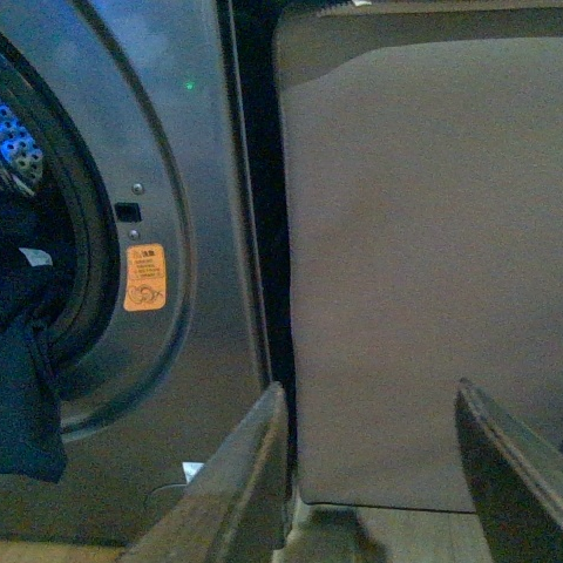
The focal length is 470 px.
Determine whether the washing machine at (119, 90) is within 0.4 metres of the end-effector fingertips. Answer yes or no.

yes

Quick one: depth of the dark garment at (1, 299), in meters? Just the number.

0.400

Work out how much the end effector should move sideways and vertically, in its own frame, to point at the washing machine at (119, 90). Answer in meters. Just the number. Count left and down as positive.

[0.138, -0.030]

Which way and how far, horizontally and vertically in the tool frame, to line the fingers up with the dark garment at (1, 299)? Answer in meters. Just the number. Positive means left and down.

[0.285, 0.140]

